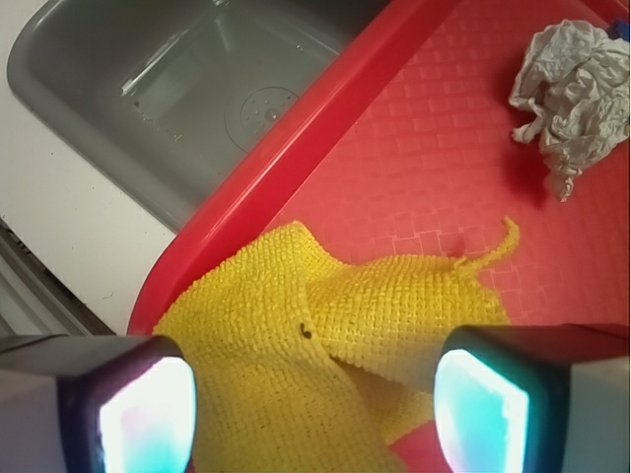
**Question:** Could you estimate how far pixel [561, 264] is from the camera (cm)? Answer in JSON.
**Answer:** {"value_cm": 11.7}

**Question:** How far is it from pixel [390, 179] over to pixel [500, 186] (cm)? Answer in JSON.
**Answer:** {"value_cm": 4.3}

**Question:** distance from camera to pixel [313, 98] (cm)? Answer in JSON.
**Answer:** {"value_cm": 11.5}

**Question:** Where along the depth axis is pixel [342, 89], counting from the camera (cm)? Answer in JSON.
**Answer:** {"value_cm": 11.6}

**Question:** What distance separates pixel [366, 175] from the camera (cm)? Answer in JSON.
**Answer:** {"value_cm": 12.8}

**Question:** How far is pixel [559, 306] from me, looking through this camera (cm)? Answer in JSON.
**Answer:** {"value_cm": 11.4}

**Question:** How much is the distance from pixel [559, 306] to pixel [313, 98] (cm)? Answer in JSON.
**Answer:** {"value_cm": 11.9}

